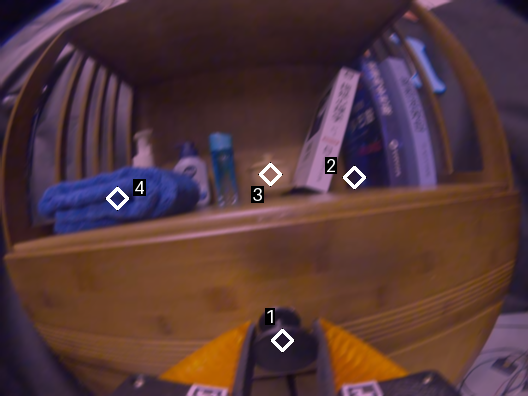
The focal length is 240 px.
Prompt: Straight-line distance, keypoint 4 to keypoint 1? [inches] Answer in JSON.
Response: {"answer_in": 7.9}

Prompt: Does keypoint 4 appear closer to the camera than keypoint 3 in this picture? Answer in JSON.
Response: {"answer": true}

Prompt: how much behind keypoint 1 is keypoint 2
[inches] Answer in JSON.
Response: {"answer_in": 13.7}

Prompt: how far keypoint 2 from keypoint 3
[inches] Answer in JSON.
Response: {"answer_in": 6.9}

